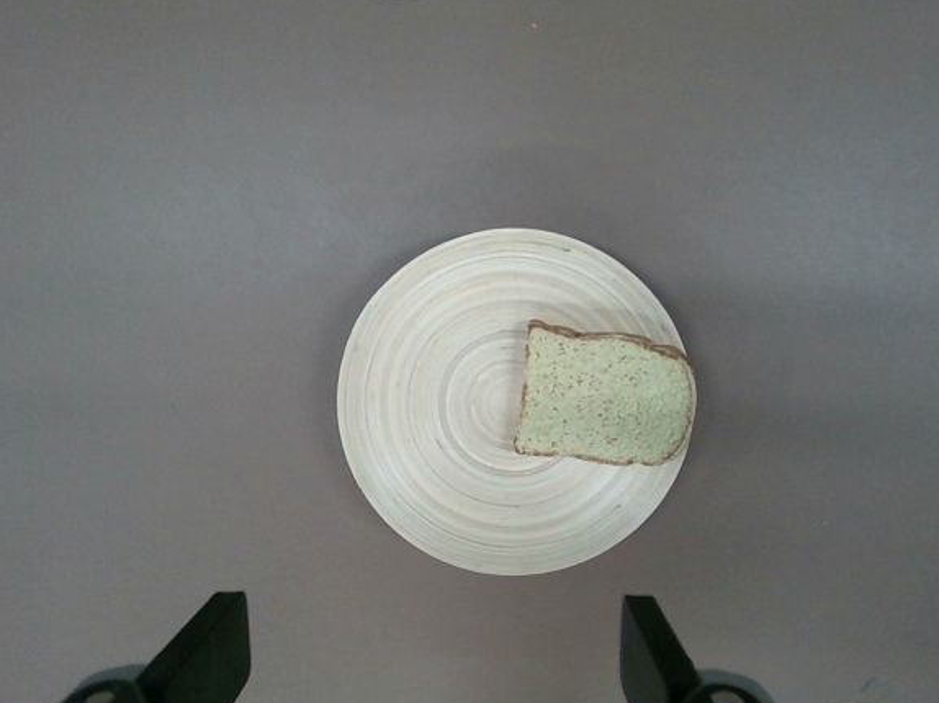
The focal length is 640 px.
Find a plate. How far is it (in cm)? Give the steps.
Location: (431, 376)
Edges: (510, 229), (510, 574)
Size in pixels = 574 - 229 = 345 px
Actual size: about 30.2 cm
Depth = focal length * actual size / size in pixels = 640 * 30.2 / 345 = 56.0 cm
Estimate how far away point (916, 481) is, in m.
0.575
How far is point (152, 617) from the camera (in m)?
0.638
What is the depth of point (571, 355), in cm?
53.3
